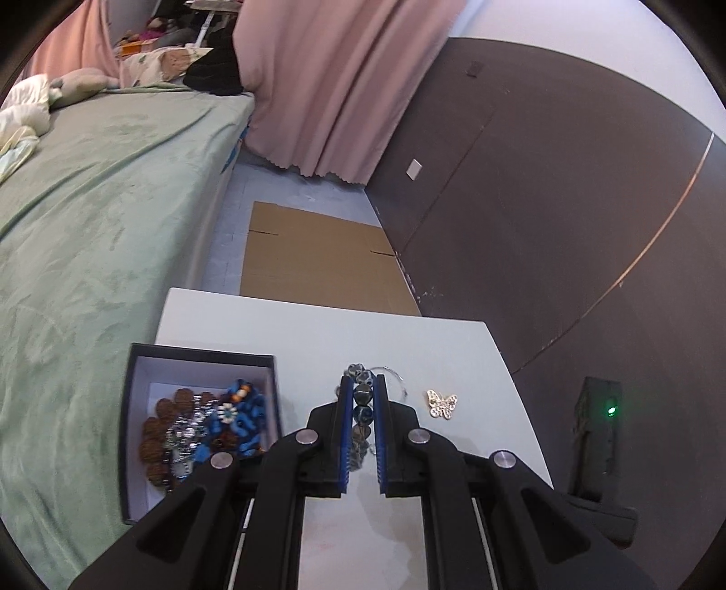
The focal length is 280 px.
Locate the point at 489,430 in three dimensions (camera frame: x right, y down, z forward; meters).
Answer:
(0.152, 0.144, 0.289)

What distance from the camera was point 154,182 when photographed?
0.326m

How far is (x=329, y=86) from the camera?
1.046 meters

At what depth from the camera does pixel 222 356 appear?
0.168 m

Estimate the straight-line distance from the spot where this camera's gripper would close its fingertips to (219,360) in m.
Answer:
0.102

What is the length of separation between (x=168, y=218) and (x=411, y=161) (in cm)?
122.9

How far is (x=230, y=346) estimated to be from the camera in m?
0.231

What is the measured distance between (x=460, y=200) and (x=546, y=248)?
415 millimetres

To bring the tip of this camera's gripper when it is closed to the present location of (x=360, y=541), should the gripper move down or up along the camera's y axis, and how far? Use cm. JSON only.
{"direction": "down", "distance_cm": 14.7}

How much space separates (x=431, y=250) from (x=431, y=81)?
97.6cm

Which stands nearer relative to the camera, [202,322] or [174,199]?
[202,322]

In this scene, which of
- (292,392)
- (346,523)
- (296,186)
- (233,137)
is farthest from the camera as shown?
(296,186)

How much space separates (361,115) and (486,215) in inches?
35.98

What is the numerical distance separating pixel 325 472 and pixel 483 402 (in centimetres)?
30.4

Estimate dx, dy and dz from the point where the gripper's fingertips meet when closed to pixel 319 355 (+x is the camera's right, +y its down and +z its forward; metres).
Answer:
(-0.042, 0.008, 0.138)

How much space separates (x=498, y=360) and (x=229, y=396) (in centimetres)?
36.1

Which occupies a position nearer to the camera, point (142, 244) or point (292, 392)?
point (292, 392)

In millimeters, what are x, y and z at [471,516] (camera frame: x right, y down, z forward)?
(24, 45, 46)

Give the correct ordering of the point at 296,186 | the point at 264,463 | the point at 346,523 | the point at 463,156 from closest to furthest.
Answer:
the point at 264,463 → the point at 346,523 → the point at 463,156 → the point at 296,186

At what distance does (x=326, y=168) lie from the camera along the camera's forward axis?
1446 millimetres

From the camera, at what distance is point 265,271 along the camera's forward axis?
3.018ft

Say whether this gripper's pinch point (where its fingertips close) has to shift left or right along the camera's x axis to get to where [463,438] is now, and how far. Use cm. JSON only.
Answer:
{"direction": "right", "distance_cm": 11.0}

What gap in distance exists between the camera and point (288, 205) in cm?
124.2

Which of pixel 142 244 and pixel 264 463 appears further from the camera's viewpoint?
pixel 142 244

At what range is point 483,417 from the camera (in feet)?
0.979

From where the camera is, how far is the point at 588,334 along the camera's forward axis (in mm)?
508

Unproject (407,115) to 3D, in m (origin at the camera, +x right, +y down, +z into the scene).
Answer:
(0.250, -1.099, 1.276)
